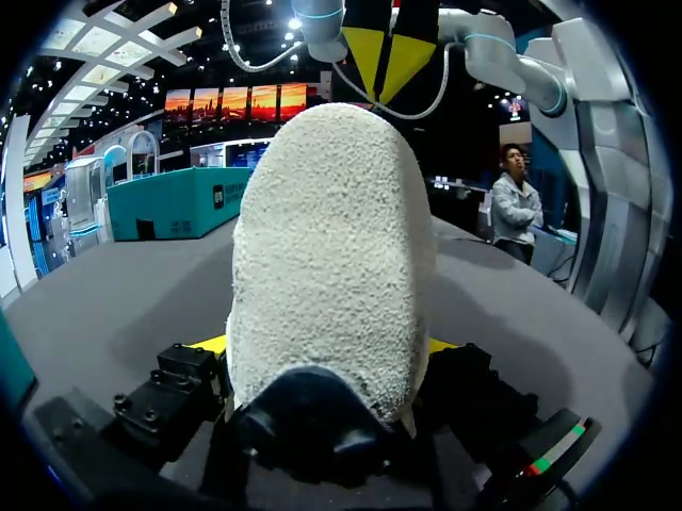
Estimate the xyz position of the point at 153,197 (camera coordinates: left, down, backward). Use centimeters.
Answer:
(36.9, -11.7, -35.0)

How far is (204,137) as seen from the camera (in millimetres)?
3992

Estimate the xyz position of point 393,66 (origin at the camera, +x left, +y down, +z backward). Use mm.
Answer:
(-29, -88, -76)

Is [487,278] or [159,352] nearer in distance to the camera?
[159,352]

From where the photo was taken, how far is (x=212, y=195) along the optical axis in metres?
0.43

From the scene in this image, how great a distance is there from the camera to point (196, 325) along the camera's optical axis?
16.1cm

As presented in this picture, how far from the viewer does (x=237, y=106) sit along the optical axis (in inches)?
153.43

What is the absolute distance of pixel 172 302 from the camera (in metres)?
0.19

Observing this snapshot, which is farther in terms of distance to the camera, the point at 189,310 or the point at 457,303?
the point at 457,303

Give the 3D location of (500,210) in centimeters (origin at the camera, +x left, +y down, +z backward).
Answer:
(-118.3, -30.6, -123.8)

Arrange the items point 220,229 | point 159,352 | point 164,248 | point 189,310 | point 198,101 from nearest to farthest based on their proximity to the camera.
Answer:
point 159,352, point 189,310, point 164,248, point 220,229, point 198,101

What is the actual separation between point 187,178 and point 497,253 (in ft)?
2.00

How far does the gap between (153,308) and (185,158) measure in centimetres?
550.7

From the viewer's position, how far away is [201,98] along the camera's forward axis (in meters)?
3.60

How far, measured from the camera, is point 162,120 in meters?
3.53

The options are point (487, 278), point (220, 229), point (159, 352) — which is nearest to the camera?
point (159, 352)

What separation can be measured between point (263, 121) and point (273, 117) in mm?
229

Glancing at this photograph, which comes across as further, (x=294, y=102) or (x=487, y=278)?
(x=294, y=102)

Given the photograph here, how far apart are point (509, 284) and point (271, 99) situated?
209.88 inches

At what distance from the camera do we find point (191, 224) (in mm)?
381

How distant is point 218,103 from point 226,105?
0.673 feet

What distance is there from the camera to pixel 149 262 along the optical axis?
27.8 centimetres

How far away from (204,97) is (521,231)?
5.97m
